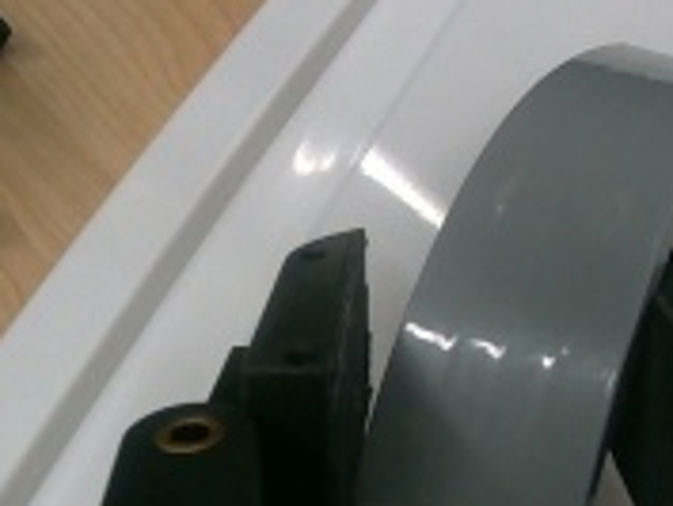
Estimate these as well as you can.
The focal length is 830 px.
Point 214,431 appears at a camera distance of 7.3 centimetres.
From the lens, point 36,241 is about 31.1 centimetres away.
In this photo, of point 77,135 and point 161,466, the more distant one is point 77,135.
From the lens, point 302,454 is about 7.7 centimetres away.
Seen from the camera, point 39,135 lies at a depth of 34.0 centimetres.
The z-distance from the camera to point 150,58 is 35.5 centimetres.
